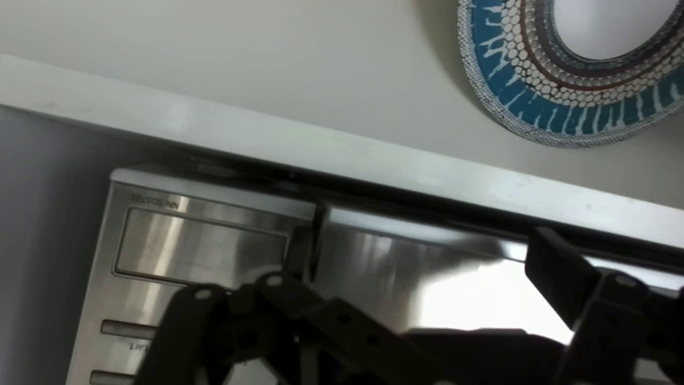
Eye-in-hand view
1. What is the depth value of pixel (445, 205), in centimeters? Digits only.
18.7
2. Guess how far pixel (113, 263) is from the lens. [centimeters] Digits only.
15.9
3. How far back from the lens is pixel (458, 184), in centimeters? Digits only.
16.9
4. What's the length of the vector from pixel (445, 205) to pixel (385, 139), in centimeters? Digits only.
36.1
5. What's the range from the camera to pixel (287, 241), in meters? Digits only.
0.171
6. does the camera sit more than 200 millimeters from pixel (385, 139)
Yes.
